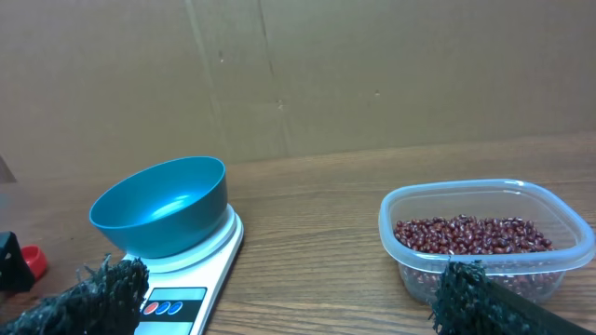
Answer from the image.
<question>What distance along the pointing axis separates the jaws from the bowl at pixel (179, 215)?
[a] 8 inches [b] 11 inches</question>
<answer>[a]</answer>
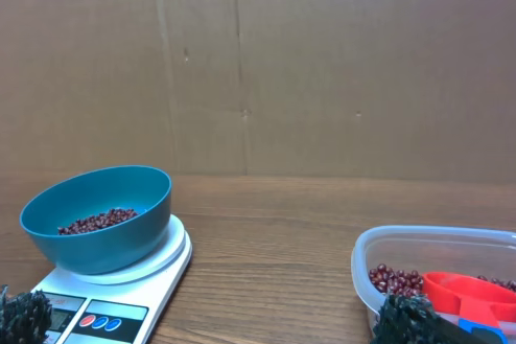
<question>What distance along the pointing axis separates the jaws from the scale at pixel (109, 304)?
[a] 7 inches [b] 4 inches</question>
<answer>[a]</answer>
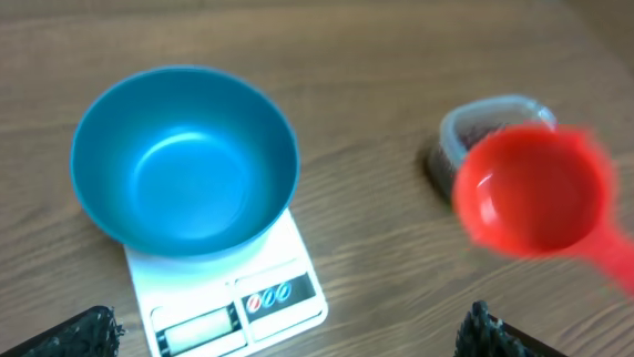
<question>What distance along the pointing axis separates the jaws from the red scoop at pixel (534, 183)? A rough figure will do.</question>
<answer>4 inches</answer>
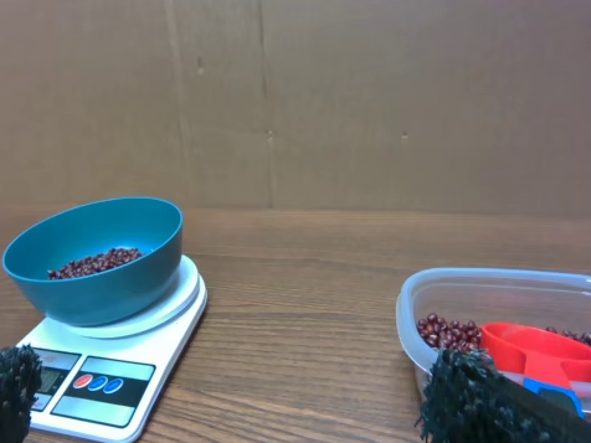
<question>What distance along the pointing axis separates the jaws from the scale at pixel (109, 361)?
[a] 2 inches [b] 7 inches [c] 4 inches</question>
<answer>[b]</answer>
